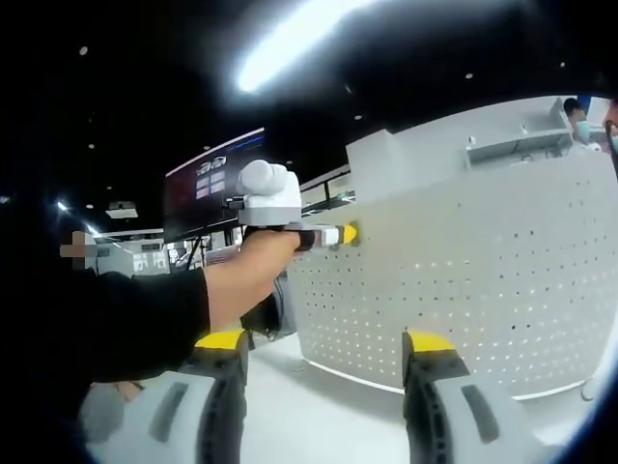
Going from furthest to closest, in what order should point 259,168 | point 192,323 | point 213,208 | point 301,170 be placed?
point 301,170 → point 213,208 → point 259,168 → point 192,323

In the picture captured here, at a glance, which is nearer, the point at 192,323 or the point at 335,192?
the point at 192,323

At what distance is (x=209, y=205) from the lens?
0.702 meters

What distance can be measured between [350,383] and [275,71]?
8.326ft

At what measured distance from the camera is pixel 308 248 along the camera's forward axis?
25.8 cm

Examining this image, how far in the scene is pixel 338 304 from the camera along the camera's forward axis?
0.386 metres

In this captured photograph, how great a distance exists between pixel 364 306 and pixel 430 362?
28.3cm

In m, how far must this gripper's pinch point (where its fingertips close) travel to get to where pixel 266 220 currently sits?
0.136

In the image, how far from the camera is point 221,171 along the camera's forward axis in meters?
0.694

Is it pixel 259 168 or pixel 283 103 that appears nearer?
pixel 259 168

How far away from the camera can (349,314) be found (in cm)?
37.0

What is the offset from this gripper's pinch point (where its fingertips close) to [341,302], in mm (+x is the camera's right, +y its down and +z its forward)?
(29, 71, 254)

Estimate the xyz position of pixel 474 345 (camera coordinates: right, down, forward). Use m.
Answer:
(0.228, 0.161, 0.205)

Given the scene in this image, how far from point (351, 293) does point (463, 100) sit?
9.343ft

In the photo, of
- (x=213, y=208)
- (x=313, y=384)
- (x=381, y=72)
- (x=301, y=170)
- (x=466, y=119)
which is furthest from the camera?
(x=301, y=170)

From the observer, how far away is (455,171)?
2.095 m

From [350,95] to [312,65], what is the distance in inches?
25.07

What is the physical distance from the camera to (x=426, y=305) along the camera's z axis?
265mm

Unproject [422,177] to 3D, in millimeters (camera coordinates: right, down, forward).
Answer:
(1378, -805, 2439)

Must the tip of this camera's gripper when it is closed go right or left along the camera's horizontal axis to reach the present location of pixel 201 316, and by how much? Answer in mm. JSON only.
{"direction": "left", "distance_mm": 126}

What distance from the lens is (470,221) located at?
0.215m

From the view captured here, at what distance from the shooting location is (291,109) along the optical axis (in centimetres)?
229.6

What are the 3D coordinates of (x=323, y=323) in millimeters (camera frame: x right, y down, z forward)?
(5, 191, 422)

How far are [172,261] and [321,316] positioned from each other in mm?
5364

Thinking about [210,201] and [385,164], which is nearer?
[210,201]

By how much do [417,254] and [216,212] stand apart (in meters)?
0.686

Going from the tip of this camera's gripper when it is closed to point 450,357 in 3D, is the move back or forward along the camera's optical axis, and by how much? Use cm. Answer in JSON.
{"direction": "back", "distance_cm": 5.7}
